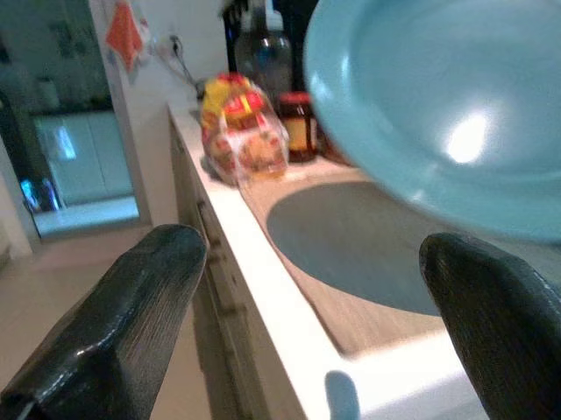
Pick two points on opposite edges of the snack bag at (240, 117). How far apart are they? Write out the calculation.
Real size ≈ 15.0 cm
Endpoints: (233, 74), (252, 178)
Size in pixels = √((252 - 233)² + (178 - 74)²) = 106 px
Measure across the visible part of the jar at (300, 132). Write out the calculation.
Real size ≈ 10.7 cm
Endpoints: (292, 92), (306, 161)
Size in pixels = √((306 - 292)² + (161 - 92)²) = 70 px
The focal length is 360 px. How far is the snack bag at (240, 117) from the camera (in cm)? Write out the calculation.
Distance = focal length × real size / size in pixels = 360 × 15.0 / 106 = 50.9 cm
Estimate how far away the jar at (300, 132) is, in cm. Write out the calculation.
Distance = focal length × real size / size in pixels = 360 × 10.7 / 70 = 55.0 cm
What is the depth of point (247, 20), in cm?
55.0
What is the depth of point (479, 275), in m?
0.076
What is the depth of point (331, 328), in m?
0.217
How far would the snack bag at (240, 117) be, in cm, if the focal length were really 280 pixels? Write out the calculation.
Distance = focal length × real size / size in pixels = 280 × 15.0 / 106 = 39.6 cm
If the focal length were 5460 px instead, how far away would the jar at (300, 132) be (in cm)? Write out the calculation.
Distance = focal length × real size / size in pixels = 5460 × 10.7 / 70 = 834.6 cm
